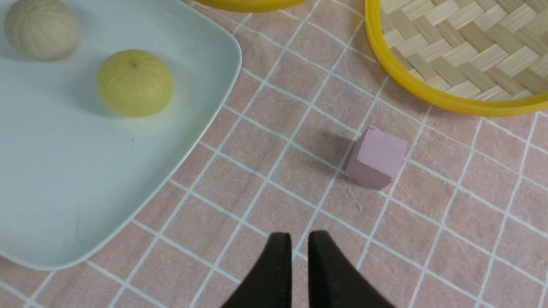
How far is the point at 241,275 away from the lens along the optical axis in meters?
0.289

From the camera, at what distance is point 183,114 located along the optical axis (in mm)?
323

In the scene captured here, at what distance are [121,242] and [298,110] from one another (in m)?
0.179

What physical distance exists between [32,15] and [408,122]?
0.316 meters

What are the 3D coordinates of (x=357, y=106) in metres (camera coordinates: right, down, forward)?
(0.068, -0.049, 0.353)

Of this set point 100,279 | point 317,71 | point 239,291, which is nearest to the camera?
point 239,291

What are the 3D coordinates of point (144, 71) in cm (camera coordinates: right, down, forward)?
(-10.2, -6.7, 29.0)

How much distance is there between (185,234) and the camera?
0.295 m

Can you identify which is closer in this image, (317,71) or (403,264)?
(403,264)

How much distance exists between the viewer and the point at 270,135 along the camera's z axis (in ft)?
1.091

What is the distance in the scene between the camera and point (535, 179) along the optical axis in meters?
0.349

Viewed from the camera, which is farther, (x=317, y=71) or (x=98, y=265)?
(x=317, y=71)

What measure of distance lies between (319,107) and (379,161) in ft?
0.266

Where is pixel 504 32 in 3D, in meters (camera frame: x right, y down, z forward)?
(0.212, -0.122, 0.371)

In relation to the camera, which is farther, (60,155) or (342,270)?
(60,155)

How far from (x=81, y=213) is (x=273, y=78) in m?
0.192

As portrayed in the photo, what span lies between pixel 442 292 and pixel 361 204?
90 mm

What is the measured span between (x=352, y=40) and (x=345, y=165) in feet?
0.431

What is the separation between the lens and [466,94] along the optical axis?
1.134 feet

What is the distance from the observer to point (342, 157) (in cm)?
33.4

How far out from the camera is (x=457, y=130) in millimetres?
357

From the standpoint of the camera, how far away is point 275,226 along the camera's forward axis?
1.003 ft

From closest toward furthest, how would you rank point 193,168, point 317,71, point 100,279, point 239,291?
point 239,291, point 100,279, point 193,168, point 317,71
